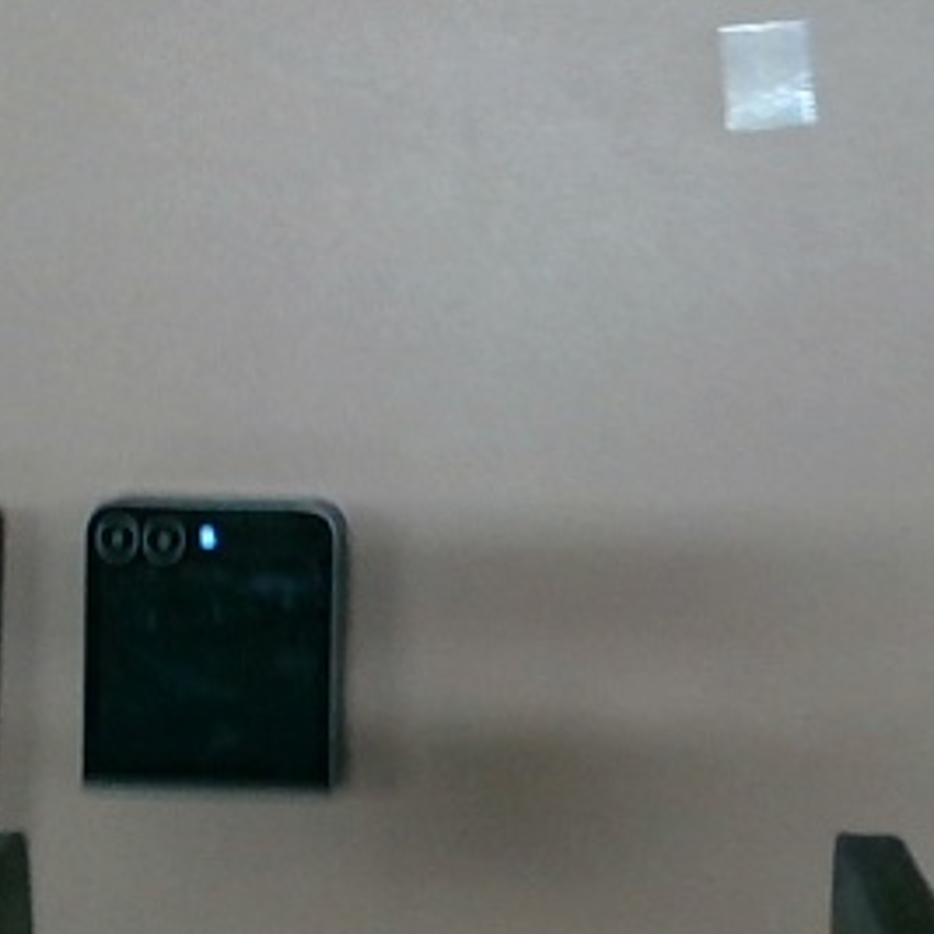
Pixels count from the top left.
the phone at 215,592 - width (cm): 7.3
